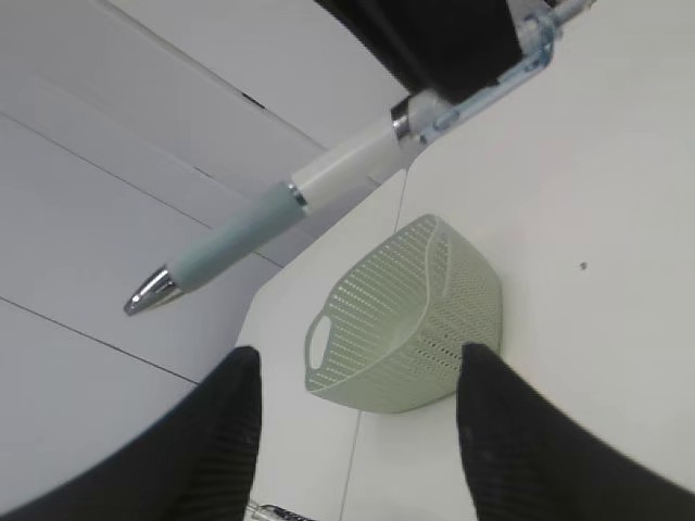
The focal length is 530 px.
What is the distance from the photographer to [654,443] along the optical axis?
315mm

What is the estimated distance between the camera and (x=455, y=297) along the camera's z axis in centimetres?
44.1

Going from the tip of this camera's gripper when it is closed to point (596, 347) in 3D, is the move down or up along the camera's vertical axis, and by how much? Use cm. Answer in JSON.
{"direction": "down", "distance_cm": 4.3}

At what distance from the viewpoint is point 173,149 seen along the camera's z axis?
113.7 cm

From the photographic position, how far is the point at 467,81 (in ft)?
0.45

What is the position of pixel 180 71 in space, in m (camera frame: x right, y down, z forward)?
(-0.283, -0.291, 0.911)

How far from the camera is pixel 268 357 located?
0.98 metres

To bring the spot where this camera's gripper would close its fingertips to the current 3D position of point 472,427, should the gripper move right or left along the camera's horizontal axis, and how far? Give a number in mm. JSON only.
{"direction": "right", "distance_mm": 22}

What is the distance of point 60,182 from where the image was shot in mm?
1173

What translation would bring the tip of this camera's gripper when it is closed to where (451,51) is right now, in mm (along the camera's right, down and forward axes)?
(23, -79, 13)

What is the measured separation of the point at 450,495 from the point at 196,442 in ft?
1.33

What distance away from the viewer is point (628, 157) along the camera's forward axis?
0.46 m

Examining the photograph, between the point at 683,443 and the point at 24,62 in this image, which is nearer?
the point at 683,443

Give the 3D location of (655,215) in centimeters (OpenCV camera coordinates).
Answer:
(22.9, -2.0, 40.2)

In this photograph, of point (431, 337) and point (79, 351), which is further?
point (79, 351)

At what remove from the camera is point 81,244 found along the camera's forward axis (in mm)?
1150

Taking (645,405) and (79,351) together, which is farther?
(79,351)

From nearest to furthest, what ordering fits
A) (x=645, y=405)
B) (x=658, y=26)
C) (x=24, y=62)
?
(x=645, y=405) < (x=658, y=26) < (x=24, y=62)

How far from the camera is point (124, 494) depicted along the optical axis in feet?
0.22

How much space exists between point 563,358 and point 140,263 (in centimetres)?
102.4

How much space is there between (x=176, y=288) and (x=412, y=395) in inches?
14.87

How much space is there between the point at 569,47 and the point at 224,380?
663mm

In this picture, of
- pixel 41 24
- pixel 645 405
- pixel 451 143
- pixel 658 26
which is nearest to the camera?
pixel 645 405

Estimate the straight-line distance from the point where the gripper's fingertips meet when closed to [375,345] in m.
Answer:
0.51

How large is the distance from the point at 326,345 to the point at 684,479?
0.37 metres

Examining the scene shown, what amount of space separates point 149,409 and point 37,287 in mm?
330

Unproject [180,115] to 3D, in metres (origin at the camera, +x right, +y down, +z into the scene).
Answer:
(-0.318, -0.242, 1.022)
